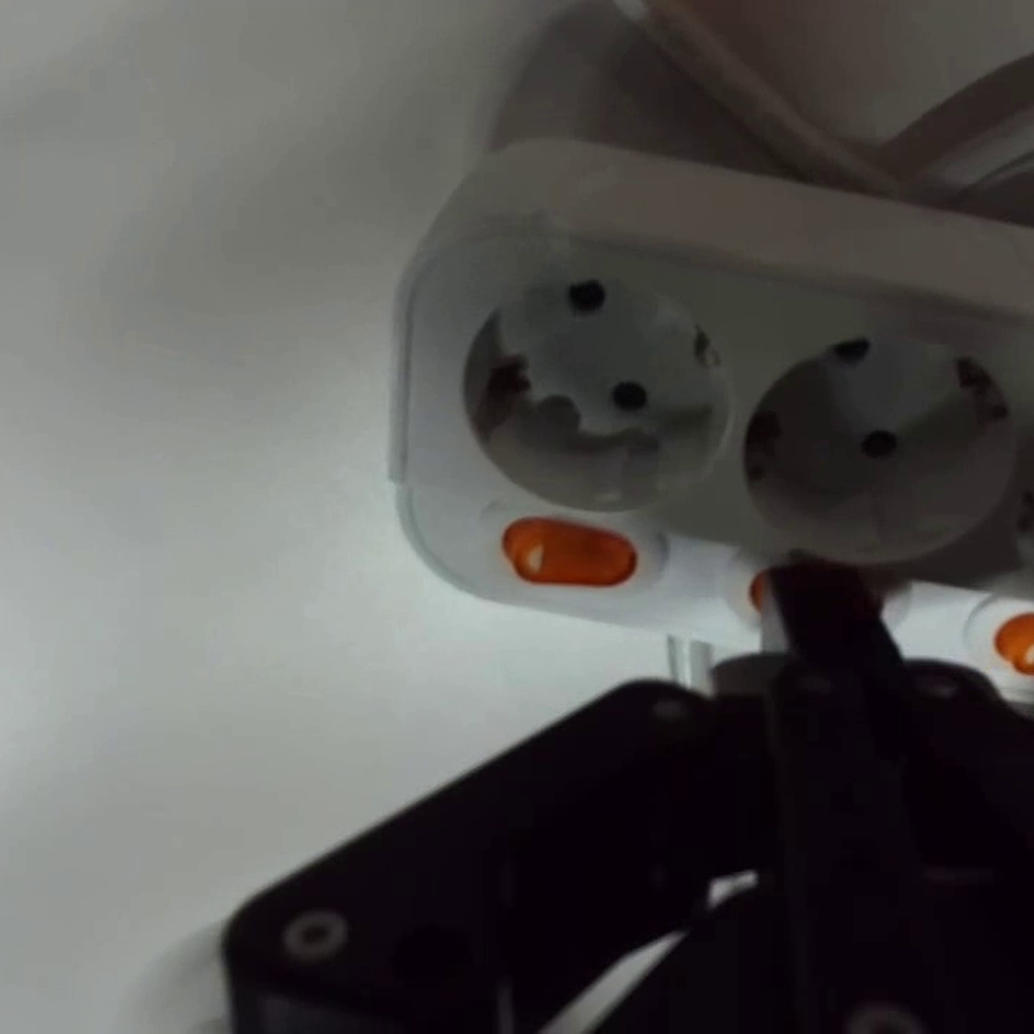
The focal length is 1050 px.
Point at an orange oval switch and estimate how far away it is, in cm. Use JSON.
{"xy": [562, 555], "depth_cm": 16.7}
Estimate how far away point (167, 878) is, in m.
0.261
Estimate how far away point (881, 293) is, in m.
0.138
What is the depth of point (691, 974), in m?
0.085
